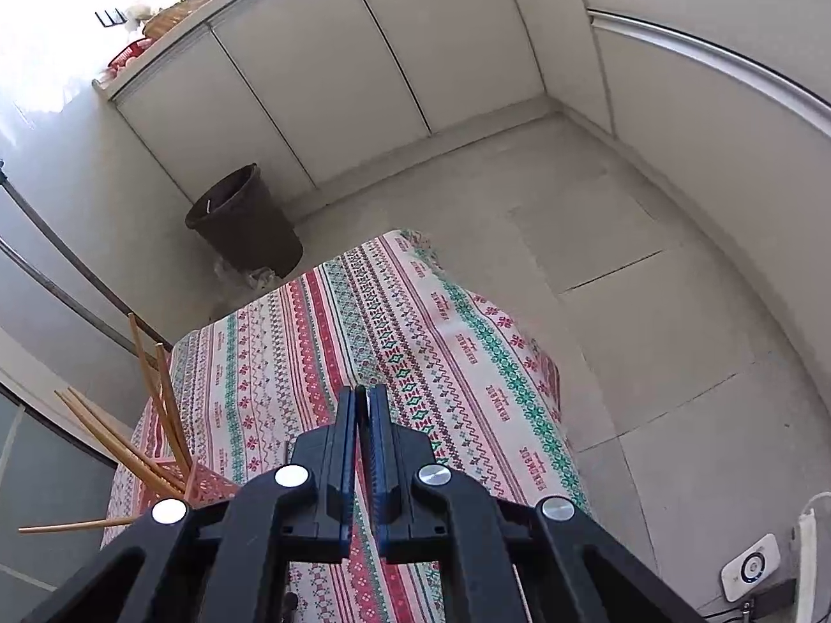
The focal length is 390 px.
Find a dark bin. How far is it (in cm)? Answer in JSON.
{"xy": [236, 214], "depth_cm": 97.9}
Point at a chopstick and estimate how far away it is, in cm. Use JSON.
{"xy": [108, 522], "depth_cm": 25.7}
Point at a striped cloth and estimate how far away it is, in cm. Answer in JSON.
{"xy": [378, 315], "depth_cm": 46.2}
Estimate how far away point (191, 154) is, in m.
1.114
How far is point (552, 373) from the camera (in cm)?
41.9
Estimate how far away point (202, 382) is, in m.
0.543
